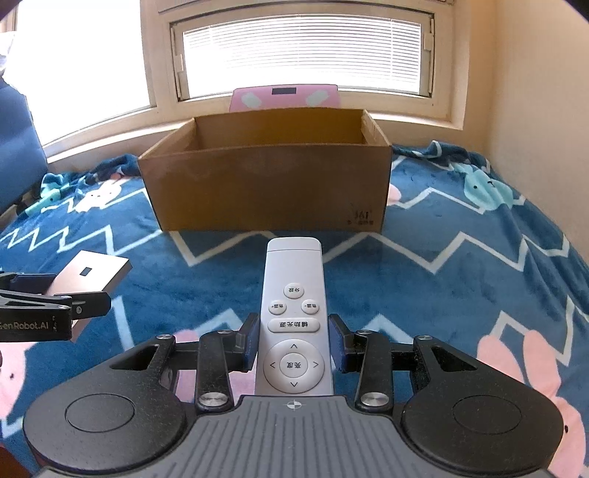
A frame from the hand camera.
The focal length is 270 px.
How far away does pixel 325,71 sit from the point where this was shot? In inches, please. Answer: The camera is 23.8 in from pixel 325,71.
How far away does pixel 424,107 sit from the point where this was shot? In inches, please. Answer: The camera is 23.8 in from pixel 424,107.
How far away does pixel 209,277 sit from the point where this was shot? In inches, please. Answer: The camera is 12.6 in from pixel 209,277.
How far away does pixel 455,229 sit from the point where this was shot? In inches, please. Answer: The camera is 14.8 in from pixel 455,229.
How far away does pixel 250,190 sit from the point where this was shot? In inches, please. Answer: The camera is 13.6 in from pixel 250,190.
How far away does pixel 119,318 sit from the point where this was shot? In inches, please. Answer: The camera is 10.6 in from pixel 119,318.
